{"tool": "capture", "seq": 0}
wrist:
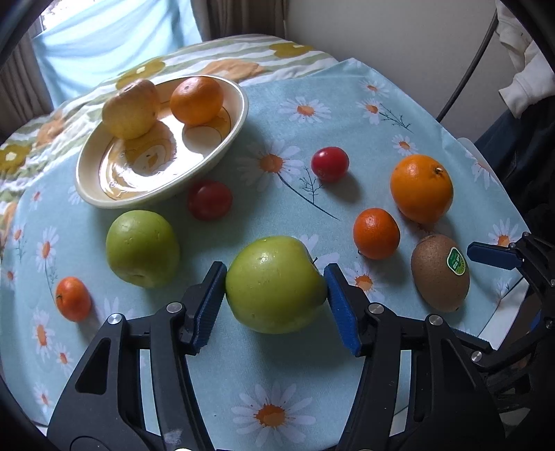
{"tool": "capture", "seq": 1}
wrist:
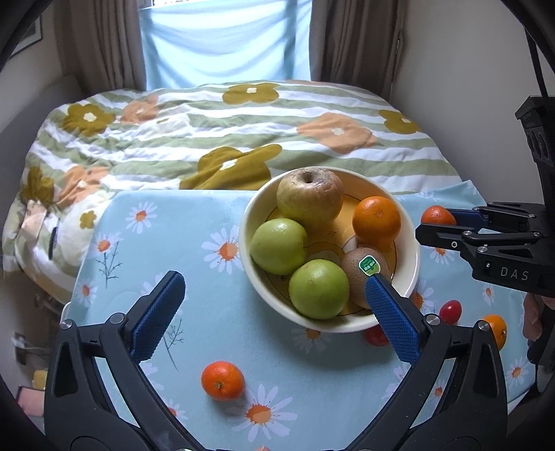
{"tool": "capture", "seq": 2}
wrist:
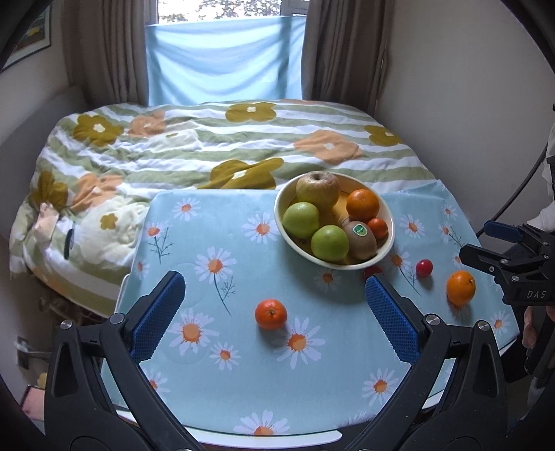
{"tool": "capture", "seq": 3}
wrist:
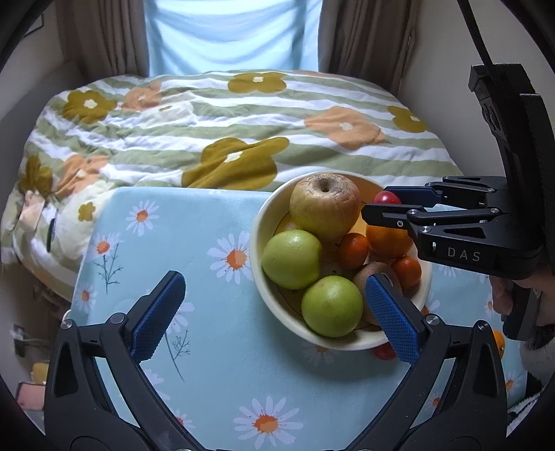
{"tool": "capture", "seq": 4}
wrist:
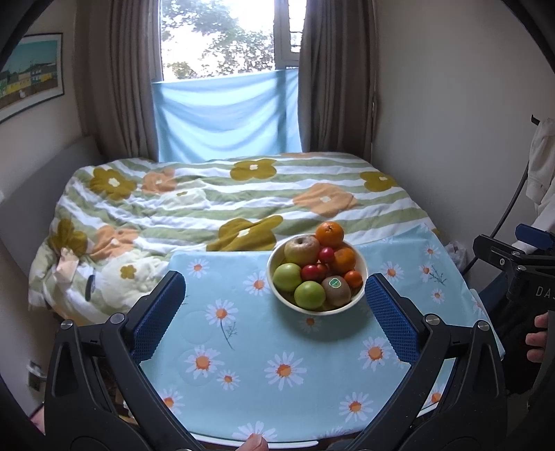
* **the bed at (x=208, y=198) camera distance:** 39 inches
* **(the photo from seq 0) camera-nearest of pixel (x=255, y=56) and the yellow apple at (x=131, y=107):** The yellow apple at (x=131, y=107)
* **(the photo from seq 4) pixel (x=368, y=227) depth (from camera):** 31 inches
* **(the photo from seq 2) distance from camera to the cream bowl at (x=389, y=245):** 11 inches
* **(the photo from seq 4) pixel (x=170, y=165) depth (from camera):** 49 inches
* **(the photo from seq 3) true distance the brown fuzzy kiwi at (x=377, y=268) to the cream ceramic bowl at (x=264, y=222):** 5 inches
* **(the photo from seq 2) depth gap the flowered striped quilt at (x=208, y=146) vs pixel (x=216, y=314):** 23 inches
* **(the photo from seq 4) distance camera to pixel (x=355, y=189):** 41 inches
